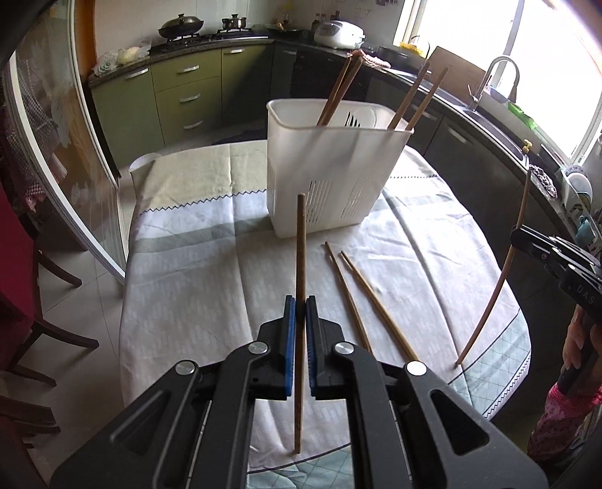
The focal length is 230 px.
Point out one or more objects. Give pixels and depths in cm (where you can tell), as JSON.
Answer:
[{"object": "glass sliding door", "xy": [57, 169]}, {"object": "dark wooden chopstick", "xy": [300, 245]}, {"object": "sink", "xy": [500, 128]}, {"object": "round table", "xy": [188, 263], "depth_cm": 25.4}, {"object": "white slotted utensil basket", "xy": [331, 181], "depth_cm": 22.5}]

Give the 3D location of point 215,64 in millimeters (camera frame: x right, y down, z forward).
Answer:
(-539, -1176, 1082)

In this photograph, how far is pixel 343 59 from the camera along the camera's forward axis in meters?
0.869

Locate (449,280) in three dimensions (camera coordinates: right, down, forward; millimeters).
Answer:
(221, 50, 286)

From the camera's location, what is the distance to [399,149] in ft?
0.689

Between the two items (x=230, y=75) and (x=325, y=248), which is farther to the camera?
(x=230, y=75)

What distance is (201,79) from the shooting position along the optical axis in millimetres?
1119

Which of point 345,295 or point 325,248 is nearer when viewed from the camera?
point 345,295

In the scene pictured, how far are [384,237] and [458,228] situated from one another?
17.8 centimetres

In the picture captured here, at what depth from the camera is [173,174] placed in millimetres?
336

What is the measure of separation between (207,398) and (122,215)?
1491 mm

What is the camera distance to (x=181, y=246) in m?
0.265

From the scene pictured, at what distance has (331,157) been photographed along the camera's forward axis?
0.196 meters

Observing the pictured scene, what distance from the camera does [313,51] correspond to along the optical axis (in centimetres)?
97.0

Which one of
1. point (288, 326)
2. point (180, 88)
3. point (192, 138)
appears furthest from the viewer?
point (192, 138)

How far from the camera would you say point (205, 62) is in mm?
1027

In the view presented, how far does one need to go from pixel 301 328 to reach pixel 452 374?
24.4 cm

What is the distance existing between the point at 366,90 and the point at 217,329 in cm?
114.8
